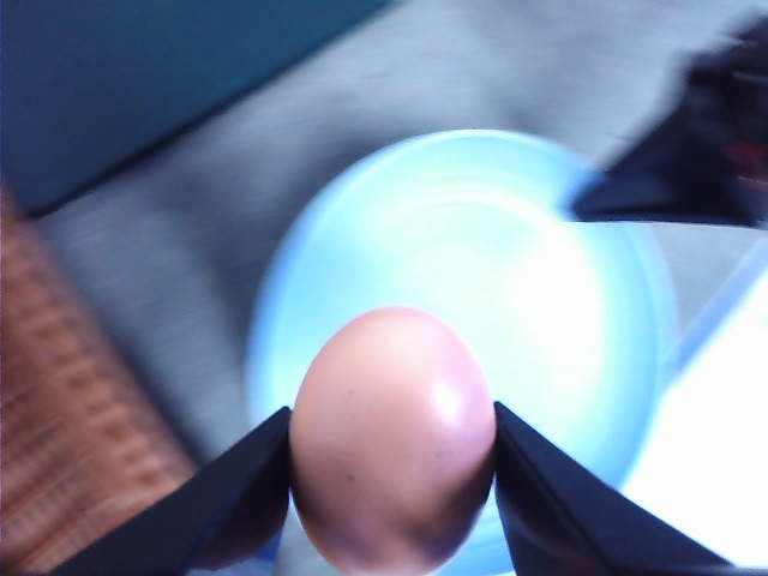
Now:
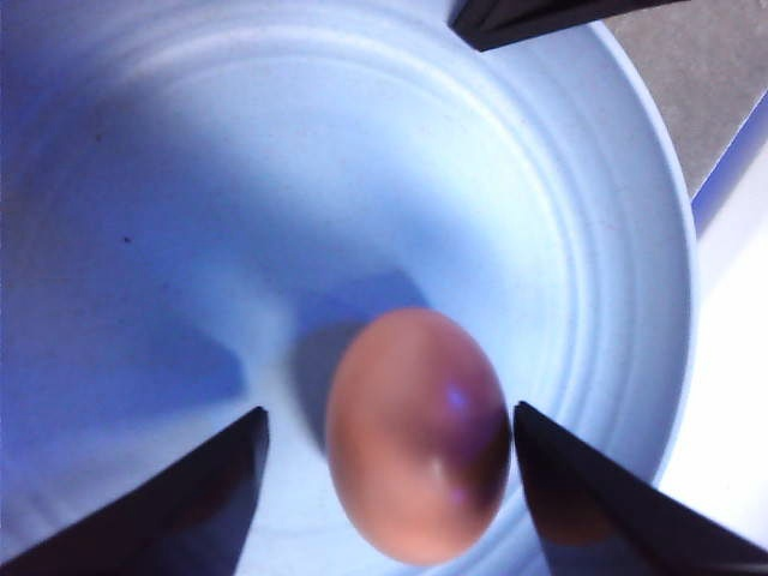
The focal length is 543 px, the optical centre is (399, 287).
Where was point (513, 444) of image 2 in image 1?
on the gripper
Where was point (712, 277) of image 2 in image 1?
[688, 398]
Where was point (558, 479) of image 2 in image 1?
on the gripper
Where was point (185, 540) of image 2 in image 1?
on the gripper
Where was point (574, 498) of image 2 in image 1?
on the gripper
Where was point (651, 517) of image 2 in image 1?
on the gripper
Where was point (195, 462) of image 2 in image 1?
on the gripper
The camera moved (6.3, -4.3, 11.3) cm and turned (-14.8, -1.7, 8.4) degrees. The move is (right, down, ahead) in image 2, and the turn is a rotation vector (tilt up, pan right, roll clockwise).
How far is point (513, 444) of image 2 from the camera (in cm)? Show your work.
Match in image 1: it moves with the camera, so can't triangulate
Depth ≈ 12.6 cm
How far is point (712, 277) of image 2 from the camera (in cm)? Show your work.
Match in image 1: (688, 398)
Lens distortion: small
With the camera's turn undone = (688, 398) rotated by (14.8, 1.7, -8.4) degrees = (709, 213)
Parallax in y = 213 − 277 = -64 px
Pixels from centre = 213 − 287 = -74 px
Depth = (focal length × move down − pixels from centre × move ahead) ÷ parallax = (543 × (-4.3) − (-74) × 11.3) ÷ (-64) = (-2334.9 − (-836.2)) ÷ (-64) = -1498.7 ÷ (-64) = 23.4 cm
